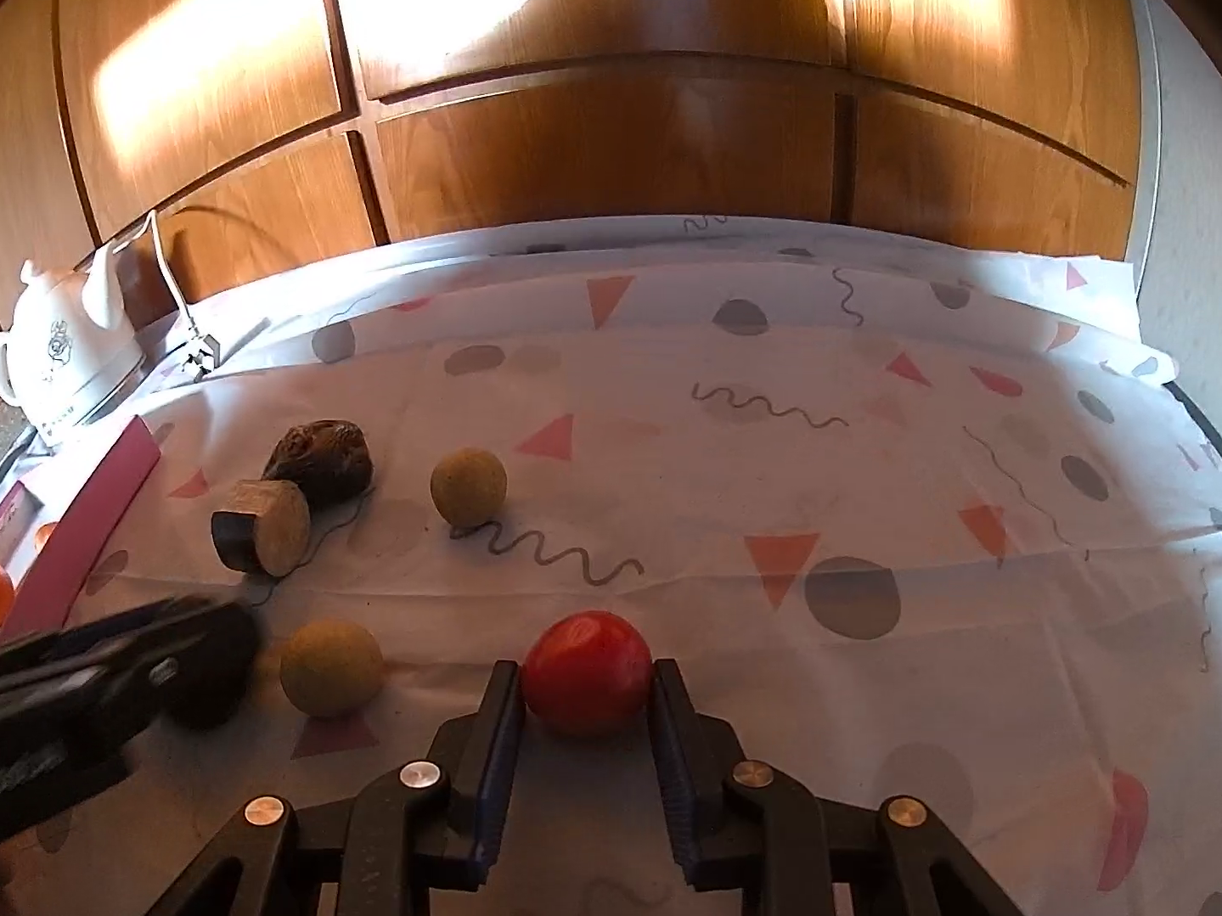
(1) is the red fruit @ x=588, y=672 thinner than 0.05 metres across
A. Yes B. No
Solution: A
